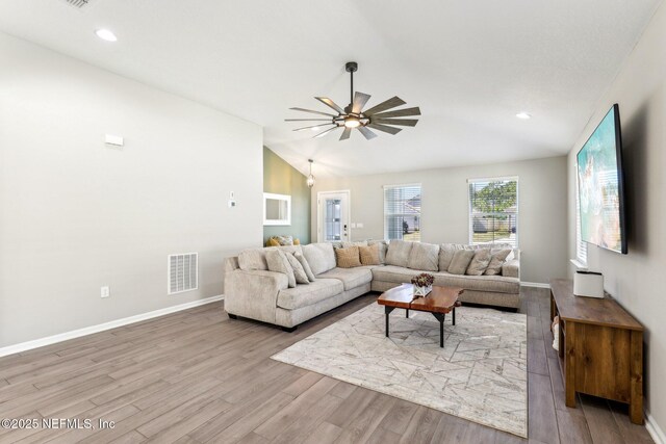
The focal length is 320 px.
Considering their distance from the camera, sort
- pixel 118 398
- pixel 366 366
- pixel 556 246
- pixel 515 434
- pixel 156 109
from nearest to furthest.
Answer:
pixel 515 434 < pixel 118 398 < pixel 366 366 < pixel 156 109 < pixel 556 246

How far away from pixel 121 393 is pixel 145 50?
3.31m

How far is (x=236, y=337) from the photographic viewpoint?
3.48 metres

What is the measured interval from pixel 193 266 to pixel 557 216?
6.21 meters

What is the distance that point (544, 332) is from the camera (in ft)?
11.8

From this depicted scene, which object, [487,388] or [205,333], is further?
[205,333]

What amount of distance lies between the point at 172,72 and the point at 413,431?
4.38m

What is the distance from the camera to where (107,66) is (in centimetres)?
369

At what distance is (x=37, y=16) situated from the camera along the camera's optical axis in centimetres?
285

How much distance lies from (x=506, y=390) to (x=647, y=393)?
80cm

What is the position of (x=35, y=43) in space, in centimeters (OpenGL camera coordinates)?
(-299, 180, -321)

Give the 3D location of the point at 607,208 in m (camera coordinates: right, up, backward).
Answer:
(2.11, 0.10, -2.46)

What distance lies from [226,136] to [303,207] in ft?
11.4

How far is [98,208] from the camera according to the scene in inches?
146

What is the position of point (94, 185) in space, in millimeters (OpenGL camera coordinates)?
(-2749, 419, -3668)

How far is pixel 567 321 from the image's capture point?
2.15 metres

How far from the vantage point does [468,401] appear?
2.21 meters

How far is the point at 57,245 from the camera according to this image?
11.1ft

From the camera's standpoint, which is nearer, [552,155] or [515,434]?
[515,434]

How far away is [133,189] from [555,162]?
6760 mm

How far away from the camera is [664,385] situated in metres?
1.76

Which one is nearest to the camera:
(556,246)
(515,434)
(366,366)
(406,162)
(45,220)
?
(515,434)

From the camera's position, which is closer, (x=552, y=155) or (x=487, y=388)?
(x=487, y=388)
